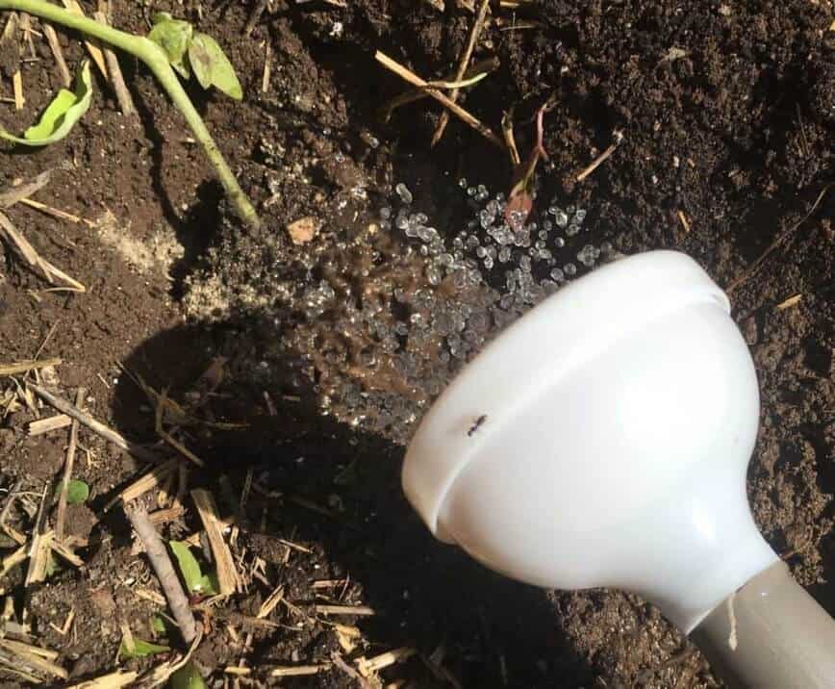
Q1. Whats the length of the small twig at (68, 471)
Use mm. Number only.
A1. 34

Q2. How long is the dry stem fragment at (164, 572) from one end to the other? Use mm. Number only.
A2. 31

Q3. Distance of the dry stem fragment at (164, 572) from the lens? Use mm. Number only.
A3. 267

